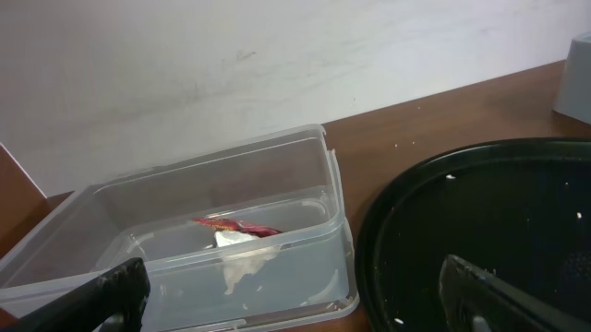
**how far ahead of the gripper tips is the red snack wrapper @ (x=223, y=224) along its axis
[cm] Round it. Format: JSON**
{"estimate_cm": 21}

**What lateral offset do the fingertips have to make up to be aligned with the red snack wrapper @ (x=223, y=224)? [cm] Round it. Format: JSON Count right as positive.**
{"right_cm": -8}

